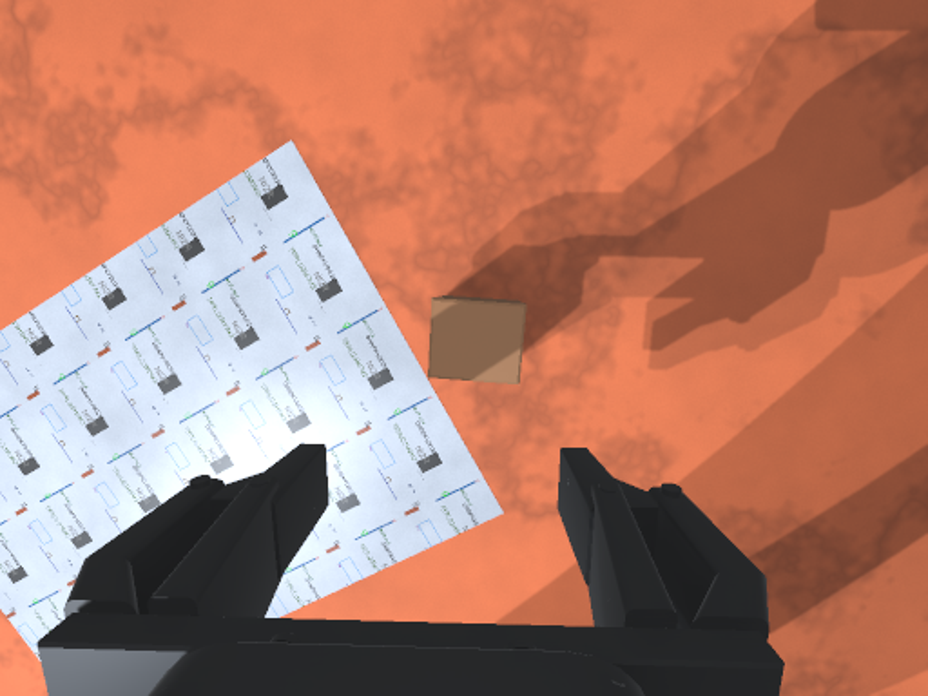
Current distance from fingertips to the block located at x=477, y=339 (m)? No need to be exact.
0.05

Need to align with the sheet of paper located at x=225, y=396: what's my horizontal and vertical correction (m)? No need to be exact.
0.12 left, 0.00 up

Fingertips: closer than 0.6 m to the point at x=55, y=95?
yes

